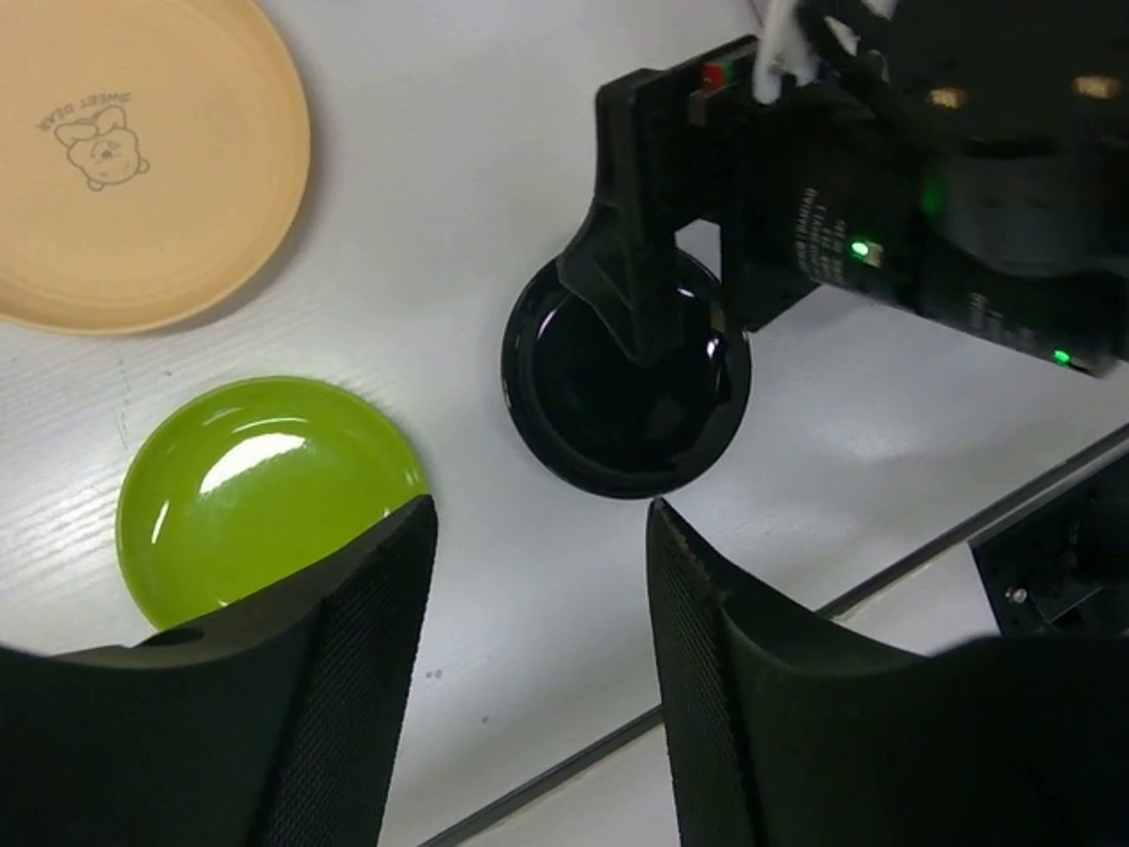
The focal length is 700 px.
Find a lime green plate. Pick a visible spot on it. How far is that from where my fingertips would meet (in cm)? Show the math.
Where the fingertips would meet: pixel (536, 507), depth ≈ 14.9 cm
Lime green plate: pixel (272, 468), depth ≈ 36.4 cm
Ahead = object depth - fingertip depth = 36.4 - 14.9 = 21.5 cm
Right of the fingertips ≈ -14.8 cm
Down from the fingertips ≈ 0.4 cm
Straight-line distance = √(ahead² + right² + down²) = √(21.5² + (-14.8)² + 0.4²) = 26.1 cm
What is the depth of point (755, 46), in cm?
21.5
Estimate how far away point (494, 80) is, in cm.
39.4
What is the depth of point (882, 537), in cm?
45.8
